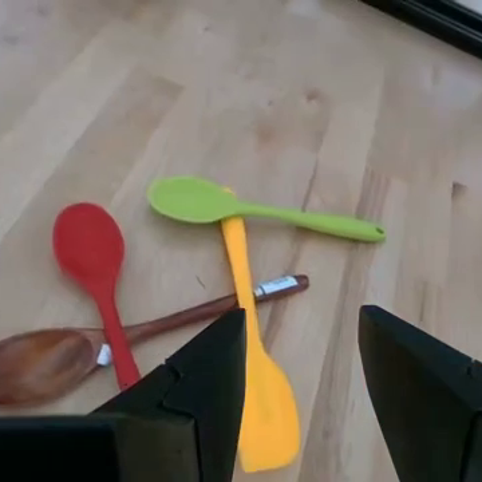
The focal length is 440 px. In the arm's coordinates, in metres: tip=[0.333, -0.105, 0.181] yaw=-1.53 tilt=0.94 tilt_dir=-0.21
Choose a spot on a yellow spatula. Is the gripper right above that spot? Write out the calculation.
Yellow spatula: at (269, 441)
Going straight down, the gripper lands at: (177, 428)
Offset right in the image: about 0.047 m
Offset up in the image: about -0.009 m
Image right, in the arm's axes = (cos(yaw), sin(yaw)) = (cos(-1.53), sin(-1.53)) = (0.041, -0.999)
Image up, in the arm's axes = (-sin(yaw), cos(yaw)) = (0.999, 0.041)
Move = offset right * image right + offset up * image up = 0.047 * (0.041, -0.999) + (-0.009) * (0.999, 0.041) = (-0.007, -0.047) m
New position = tip + move = (0.333, -0.105) + (-0.007, -0.047) = (0.326, -0.152) m
Length of the move = sqrt((-0.007)^2 + (-0.047)^2) = 0.048 m
Lined up (within 0.02 m)? 0.048 >= 0.02, so no
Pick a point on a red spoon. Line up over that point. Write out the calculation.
Red spoon: at (87, 234)
Going straight down, the gripper lands at: (177, 428)
Offset right in the image: about -0.072 m
Offset up in the image: about 0.112 m
Image right, in the arm's axes = (cos(yaw), sin(yaw)) = (cos(-1.53), sin(-1.53)) = (0.041, -0.999)
Image up, in the arm's axes = (-sin(yaw), cos(yaw)) = (0.999, 0.041)
Move = offset right * image right + offset up * image up = -0.072 * (0.041, -0.999) + 0.112 * (0.999, 0.041) = (0.109, 0.077) m
New position = tip + move = (0.333, -0.105) + (0.109, 0.077) = (0.442, -0.028) m
Length of the move = sqrt(0.109^2 + 0.077^2) = 0.133 m
Lined up already (within 0.02 m)? 0.133 >= 0.02, so no
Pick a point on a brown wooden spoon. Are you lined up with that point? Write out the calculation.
Brown wooden spoon: at (36, 363)
Going straight down, the gripper lands at: (177, 428)
Offset right in the image: about -0.084 m
Offset up in the image: about 0.027 m
Image right, in the arm's axes = (cos(yaw), sin(yaw)) = (cos(-1.53), sin(-1.53)) = (0.041, -0.999)
Image up, in the arm's axes = (-sin(yaw), cos(yaw)) = (0.999, 0.041)
Move = offset right * image right + offset up * image up = -0.084 * (0.041, -0.999) + 0.027 * (0.999, 0.041) = (0.024, 0.085) m
New position = tip + move = (0.333, -0.105) + (0.024, 0.085) = (0.357, -0.020) m
Length of the move = sqrt(0.024^2 + 0.085^2) = 0.088 m
Lined up (within 0.02 m)? 0.088 >= 0.02, so no
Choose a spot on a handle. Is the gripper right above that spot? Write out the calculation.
Handle: at (343, 226)
Going straight down, the gripper lands at: (177, 428)
Offset right in the image: about 0.114 m
Offset up in the image: about 0.154 m
Image right, in the arm's axes = (cos(yaw), sin(yaw)) = (cos(-1.53), sin(-1.53)) = (0.041, -0.999)
Image up, in the arm's axes = (-sin(yaw), cos(yaw)) = (0.999, 0.041)
Move = offset right * image right + offset up * image up = 0.114 * (0.041, -0.999) + 0.154 * (0.999, 0.041) = (0.159, -0.108) m
New position = tip + move = (0.333, -0.105) + (0.159, -0.108) = (0.492, -0.213) m
Length of the move = sqrt(0.159^2 + (-0.108)^2) = 0.192 m
Lined up (within 0.02 m)? 0.192 >= 0.02, so no
